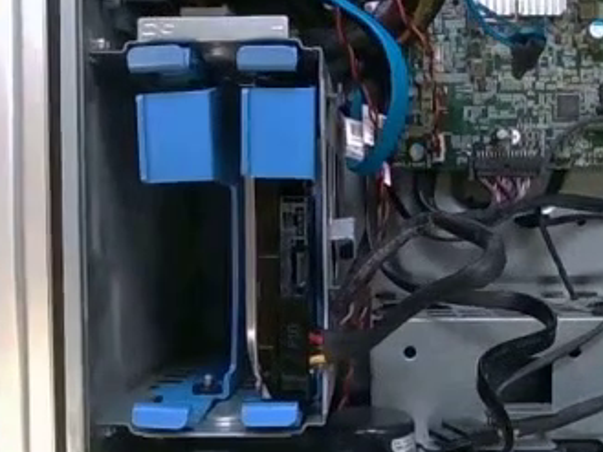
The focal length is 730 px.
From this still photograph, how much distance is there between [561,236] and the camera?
351 mm

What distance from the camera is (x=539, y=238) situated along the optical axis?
0.348m

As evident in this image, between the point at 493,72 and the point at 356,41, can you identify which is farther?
the point at 493,72

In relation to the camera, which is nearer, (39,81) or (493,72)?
(493,72)

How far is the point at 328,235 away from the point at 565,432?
114 millimetres

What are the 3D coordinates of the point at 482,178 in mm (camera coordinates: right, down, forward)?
(86, -22, 339)

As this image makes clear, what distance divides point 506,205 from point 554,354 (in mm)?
92

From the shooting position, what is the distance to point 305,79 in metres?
0.220

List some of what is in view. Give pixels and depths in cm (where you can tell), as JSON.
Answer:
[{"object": "thin black disk wire", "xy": [495, 392]}, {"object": "grey drive cage", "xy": [110, 269], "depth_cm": 24.1}]

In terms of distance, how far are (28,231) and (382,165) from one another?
19.9 centimetres

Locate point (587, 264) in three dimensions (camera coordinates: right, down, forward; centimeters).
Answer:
(14.1, 1.9, 34.9)

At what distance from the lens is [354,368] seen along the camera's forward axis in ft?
0.888

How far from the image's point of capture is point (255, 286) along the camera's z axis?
0.719 ft

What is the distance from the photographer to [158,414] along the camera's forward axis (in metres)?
0.208

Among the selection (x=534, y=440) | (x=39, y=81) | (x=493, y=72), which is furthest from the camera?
(x=39, y=81)

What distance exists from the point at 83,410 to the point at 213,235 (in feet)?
0.475

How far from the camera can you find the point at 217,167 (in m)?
0.219

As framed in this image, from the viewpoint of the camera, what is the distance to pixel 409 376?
0.871ft
